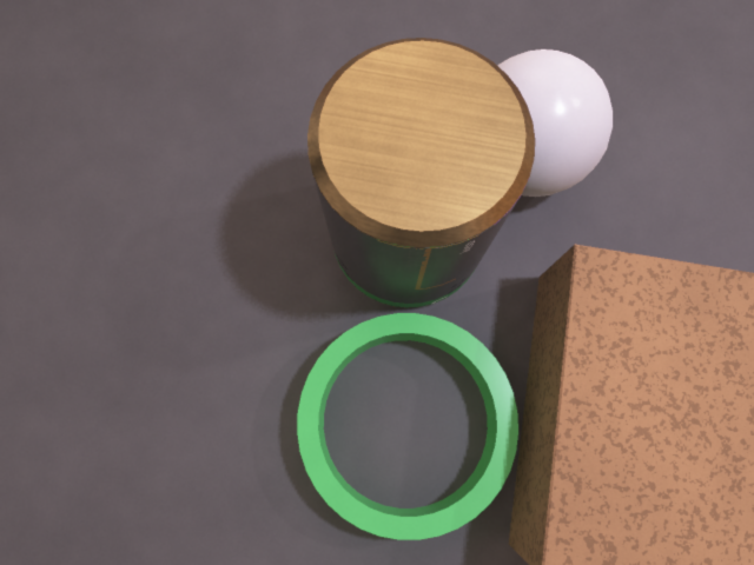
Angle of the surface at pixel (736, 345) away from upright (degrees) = 90
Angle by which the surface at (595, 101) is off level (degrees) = 34
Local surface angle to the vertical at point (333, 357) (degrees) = 89
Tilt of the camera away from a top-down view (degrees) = 13
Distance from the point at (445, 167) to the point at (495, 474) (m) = 0.13
